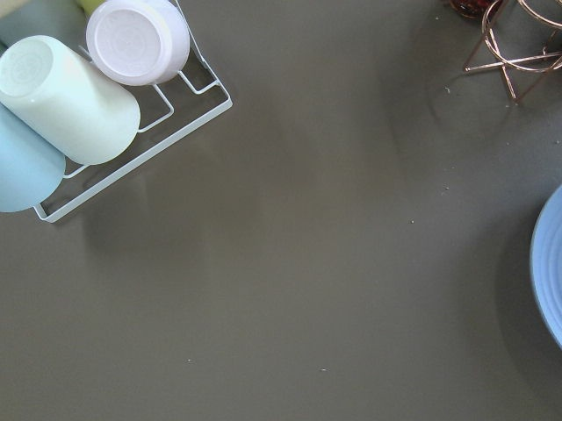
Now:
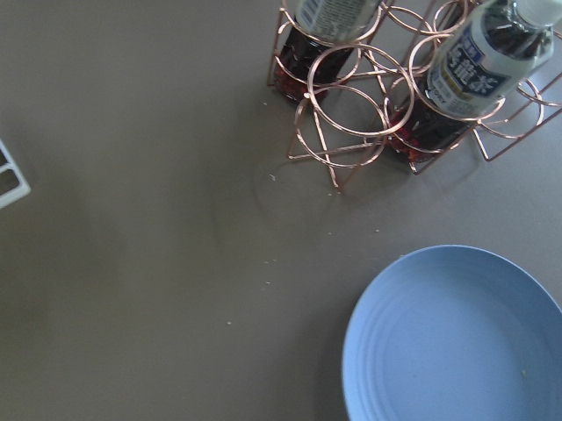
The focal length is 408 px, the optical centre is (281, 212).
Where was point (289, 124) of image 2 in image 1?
[463, 36]
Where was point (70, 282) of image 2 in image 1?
[271, 181]
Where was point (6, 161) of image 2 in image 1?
[213, 79]
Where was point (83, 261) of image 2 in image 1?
[280, 164]
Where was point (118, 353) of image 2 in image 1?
[315, 242]
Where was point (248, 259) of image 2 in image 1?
[427, 165]
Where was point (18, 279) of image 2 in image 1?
[228, 177]
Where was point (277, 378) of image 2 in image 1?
[458, 273]
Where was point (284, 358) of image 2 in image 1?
[464, 255]
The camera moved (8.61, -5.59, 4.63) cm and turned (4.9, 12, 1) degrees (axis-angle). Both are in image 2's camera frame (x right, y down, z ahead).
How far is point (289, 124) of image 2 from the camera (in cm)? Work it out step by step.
In image 1: (463, 36)
Lens distortion: small
Without the rotation = (463, 36) rotated by (-4.9, -12, -1) degrees = (362, 84)
Disparity in x = 362 - 289 = 73 px
Pixels from centre = 362 - 281 = 81 px
Depth = (focal length * move right - pixels from centre * move ahead) / disparity = (408 * 8.61 - 81 * 4.63) / 73 = (3512.88 - 375.03) / 73 = 3137.85 / 73 = 43.0 cm
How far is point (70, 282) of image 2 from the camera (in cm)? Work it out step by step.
In image 1: (271, 181)
Lens distortion: small
Without the rotation = (271, 181) rotated by (-4.9, -12, -1) degrees = (184, 217)
Disparity in x = 184 - 70 = 114 px
Pixels from centre = 184 - 281 = -97 px
Depth = (focal length * move right - pixels from centre * move ahead) / disparity = (408 * 8.61 - (-97) * 4.63) / 114 = (3512.88 - (-449.11)) / 114 = 3961.99 / 114 = 34.8 cm
